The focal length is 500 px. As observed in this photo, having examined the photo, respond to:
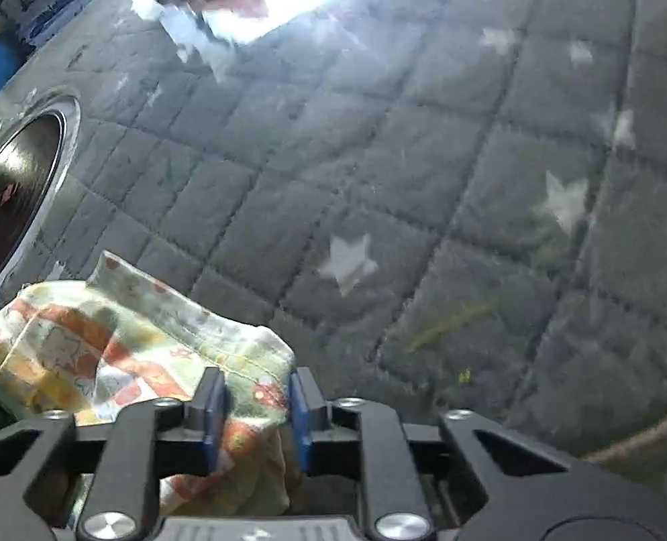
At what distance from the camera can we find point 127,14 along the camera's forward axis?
0.465m

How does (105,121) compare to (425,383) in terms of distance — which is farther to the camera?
(105,121)

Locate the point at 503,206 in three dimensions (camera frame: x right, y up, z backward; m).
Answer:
(0.064, 0.023, -0.178)

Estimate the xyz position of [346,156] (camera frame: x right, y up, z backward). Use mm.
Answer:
(7, 52, -225)

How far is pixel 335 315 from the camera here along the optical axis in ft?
0.634

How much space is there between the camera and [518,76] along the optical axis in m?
0.197

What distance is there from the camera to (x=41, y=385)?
0.171 meters

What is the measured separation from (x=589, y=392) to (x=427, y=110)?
137 millimetres

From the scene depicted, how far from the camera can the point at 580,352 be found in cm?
14.5

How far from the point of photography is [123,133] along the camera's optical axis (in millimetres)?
338

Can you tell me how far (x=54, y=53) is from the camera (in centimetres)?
55.7

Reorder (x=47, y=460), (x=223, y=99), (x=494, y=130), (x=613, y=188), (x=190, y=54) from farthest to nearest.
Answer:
1. (x=190, y=54)
2. (x=223, y=99)
3. (x=494, y=130)
4. (x=613, y=188)
5. (x=47, y=460)

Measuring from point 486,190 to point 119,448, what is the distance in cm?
15.8

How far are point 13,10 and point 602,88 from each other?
86.17 inches

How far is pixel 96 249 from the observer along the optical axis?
0.959ft

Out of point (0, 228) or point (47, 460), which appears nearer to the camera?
point (47, 460)

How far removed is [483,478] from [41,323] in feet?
0.610

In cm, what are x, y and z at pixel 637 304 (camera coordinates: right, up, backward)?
(10.0, -1.1, -14.1)

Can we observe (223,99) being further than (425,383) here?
Yes

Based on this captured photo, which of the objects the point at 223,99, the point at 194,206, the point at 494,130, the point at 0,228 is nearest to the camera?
the point at 494,130

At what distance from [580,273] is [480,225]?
4.3 centimetres

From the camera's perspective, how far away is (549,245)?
0.539 feet

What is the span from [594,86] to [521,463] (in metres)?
0.167
